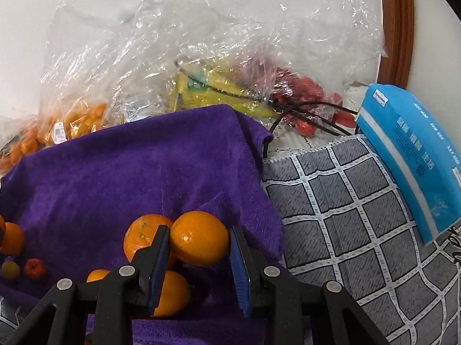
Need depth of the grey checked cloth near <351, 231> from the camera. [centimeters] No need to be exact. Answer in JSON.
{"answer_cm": 13}
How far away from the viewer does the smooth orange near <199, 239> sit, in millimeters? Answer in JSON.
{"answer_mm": 103}
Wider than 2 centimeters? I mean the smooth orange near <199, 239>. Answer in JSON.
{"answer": true}
